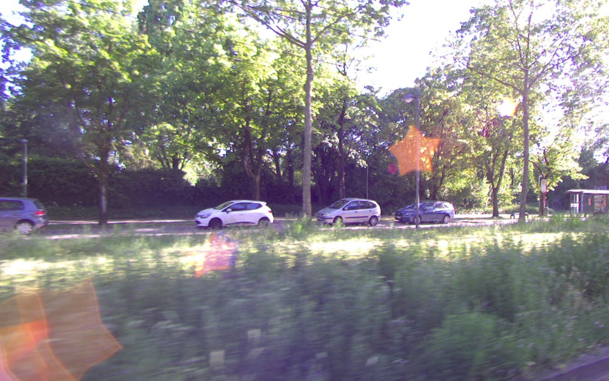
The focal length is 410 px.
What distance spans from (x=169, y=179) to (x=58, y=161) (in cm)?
666

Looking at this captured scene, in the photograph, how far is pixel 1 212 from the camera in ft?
57.3

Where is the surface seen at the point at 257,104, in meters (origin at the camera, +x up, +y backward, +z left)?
(5.00, -25.27, 2.84)

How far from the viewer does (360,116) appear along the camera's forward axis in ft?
110

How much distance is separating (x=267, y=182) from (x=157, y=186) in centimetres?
855

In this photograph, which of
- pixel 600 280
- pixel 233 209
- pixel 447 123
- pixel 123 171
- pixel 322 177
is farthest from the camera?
pixel 322 177

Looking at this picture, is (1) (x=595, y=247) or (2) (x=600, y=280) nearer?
(2) (x=600, y=280)

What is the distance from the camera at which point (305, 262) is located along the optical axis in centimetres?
517

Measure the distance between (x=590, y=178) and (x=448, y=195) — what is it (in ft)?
128

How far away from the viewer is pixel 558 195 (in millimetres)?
71920

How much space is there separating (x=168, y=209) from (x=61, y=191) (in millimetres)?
6640

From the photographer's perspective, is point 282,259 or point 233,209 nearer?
point 282,259

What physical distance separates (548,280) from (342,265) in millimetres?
2512

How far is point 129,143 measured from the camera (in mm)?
35355

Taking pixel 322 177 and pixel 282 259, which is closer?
pixel 282 259

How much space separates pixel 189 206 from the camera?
31035 mm

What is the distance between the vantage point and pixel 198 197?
32.1 metres

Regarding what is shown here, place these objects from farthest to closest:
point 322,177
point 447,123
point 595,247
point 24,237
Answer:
point 322,177
point 447,123
point 24,237
point 595,247

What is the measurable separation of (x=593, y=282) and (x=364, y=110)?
24.0 metres

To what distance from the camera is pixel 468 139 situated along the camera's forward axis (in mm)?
31008

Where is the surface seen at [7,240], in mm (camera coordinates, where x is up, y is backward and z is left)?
(-1207, -10783, 7361)

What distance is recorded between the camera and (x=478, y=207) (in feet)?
142

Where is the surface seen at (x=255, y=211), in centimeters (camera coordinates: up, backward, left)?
(-109, -2211, 259)
